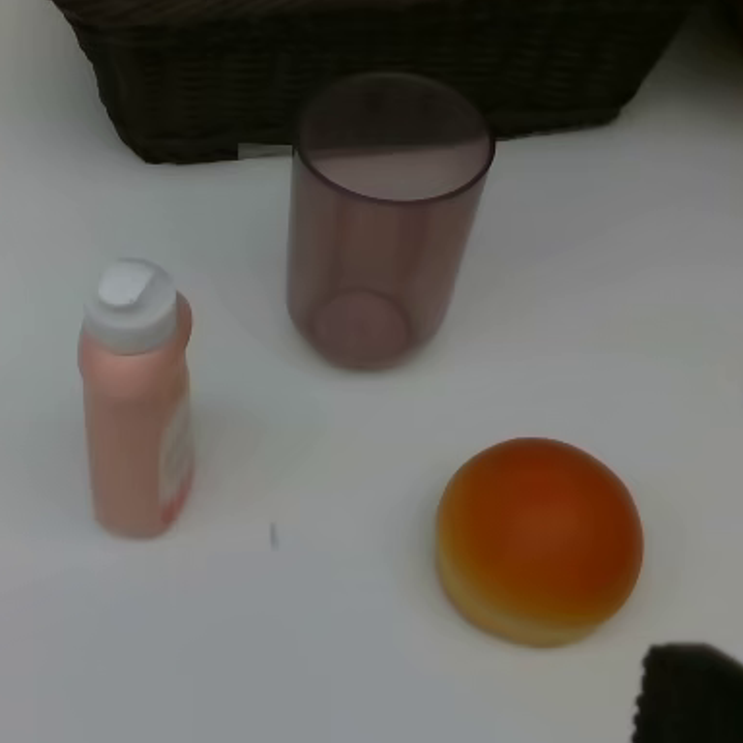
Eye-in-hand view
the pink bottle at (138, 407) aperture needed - 3.3 centimetres
